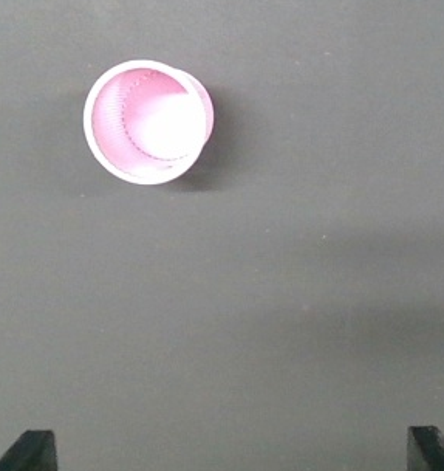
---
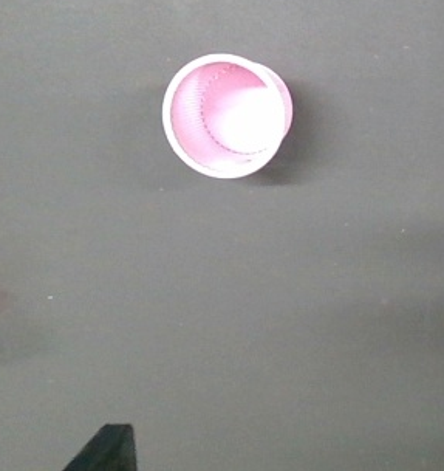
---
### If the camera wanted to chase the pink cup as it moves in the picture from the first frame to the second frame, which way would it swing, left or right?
Right.

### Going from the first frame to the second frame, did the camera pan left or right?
Left.

